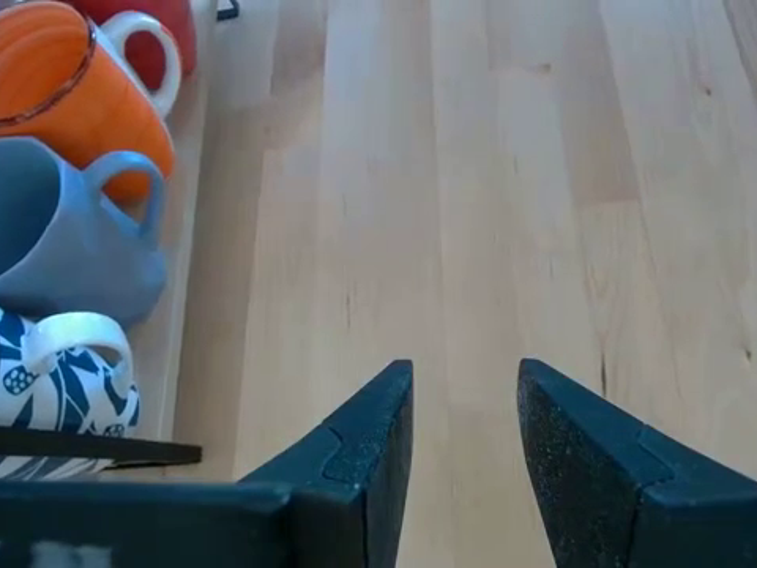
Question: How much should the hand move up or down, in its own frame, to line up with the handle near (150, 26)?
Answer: 101 mm up

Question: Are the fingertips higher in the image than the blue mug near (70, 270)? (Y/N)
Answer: N

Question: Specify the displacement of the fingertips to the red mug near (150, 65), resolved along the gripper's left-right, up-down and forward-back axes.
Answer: 188 mm to the left, then 81 mm up, then 270 mm forward

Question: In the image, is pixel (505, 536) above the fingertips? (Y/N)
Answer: N

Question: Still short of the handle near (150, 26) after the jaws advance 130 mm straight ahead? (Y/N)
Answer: Y

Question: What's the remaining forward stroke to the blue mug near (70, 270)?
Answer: Around 144 mm

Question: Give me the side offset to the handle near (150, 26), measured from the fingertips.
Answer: 173 mm to the left

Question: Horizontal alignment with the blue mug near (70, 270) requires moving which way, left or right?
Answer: Left

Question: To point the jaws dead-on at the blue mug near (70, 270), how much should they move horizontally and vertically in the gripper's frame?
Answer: 184 mm to the left, then 22 mm down

